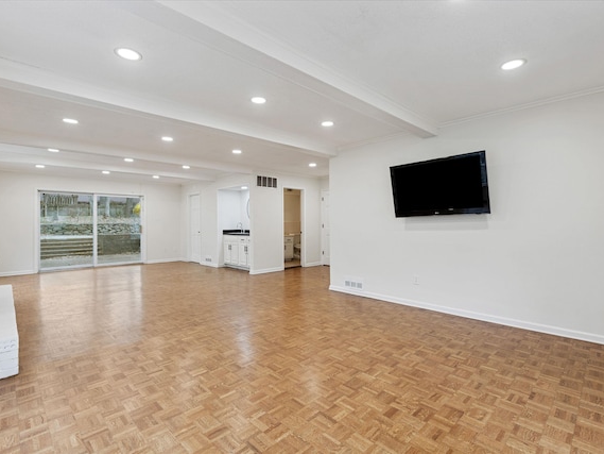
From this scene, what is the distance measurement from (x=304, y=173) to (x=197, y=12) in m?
6.41

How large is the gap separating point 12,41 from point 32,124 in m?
2.13

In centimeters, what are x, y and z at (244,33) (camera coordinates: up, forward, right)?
(121, 203, -36)

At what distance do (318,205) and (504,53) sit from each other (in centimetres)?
642

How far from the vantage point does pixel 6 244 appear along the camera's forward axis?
7.34m

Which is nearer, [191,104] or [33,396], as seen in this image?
[33,396]

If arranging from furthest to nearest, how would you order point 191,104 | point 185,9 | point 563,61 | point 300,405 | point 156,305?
1. point 156,305
2. point 191,104
3. point 563,61
4. point 300,405
5. point 185,9

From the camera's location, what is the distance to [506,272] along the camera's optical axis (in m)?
3.69

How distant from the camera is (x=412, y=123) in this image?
12.2 feet

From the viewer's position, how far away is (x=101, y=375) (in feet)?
8.34

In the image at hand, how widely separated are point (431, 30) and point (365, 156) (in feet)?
9.54

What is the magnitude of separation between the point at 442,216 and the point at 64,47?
4137mm

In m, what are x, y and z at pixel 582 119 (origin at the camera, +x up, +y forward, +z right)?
(1.06, 3.21, 2.76)

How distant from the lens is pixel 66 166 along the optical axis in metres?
6.27

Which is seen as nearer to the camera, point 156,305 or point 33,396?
point 33,396

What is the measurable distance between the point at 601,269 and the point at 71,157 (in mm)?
7988

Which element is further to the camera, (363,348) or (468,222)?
(468,222)

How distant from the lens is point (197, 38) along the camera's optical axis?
6.50 ft

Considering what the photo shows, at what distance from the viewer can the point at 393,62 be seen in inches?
100

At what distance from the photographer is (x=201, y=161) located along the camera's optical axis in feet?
20.5

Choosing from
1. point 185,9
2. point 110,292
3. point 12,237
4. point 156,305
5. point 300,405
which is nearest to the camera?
point 185,9

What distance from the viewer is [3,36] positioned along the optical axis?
7.01 ft

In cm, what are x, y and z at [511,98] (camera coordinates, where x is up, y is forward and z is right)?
(131, 333, 214)
